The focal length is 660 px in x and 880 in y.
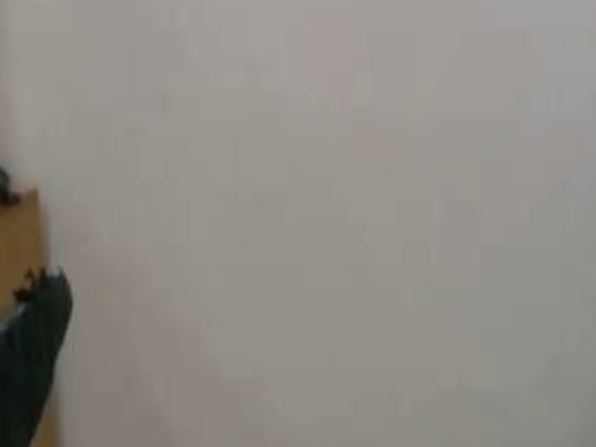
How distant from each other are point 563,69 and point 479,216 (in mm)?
153

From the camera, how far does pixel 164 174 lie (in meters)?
0.864

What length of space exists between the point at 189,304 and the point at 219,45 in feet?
0.848

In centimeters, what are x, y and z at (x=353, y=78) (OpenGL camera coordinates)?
(6.6, 13.0, -80.5)

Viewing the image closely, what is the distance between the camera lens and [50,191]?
35.39 inches

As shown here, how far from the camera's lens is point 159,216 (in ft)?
2.859

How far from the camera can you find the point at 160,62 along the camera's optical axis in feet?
2.790

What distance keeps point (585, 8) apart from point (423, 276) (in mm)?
290

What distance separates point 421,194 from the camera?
802 mm

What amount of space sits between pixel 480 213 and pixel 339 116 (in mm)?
192

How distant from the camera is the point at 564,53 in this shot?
75.5cm

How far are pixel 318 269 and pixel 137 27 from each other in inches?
12.96

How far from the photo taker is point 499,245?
0.790m

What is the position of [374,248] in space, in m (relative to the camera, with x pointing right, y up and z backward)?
(0.095, -0.024, -0.820)

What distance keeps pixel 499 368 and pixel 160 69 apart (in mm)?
515

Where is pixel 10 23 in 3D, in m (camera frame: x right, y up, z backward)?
(-0.389, 0.201, -0.887)

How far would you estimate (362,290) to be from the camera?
82.8 centimetres

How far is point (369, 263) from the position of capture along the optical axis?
32.42 inches
